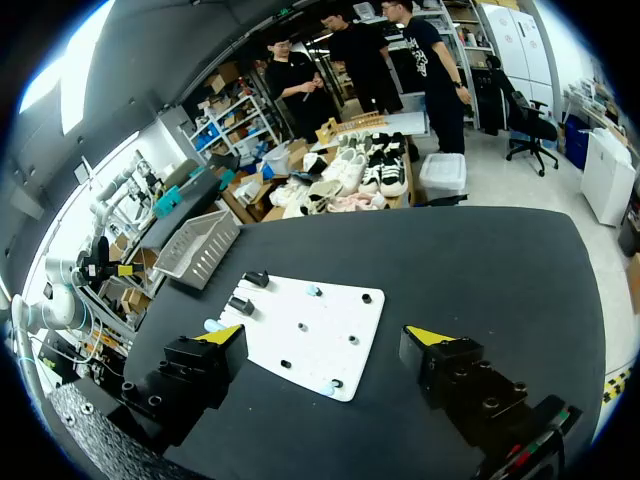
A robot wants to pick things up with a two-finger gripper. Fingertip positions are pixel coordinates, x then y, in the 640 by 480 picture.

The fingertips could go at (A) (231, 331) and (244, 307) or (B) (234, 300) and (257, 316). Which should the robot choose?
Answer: B

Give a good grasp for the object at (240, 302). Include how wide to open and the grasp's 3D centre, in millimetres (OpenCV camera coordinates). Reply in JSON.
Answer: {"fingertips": [[239, 319], [251, 298]], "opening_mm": 46, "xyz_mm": [-143, 105, 354]}

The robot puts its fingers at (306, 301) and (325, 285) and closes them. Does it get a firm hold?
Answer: Yes

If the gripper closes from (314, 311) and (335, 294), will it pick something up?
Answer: No

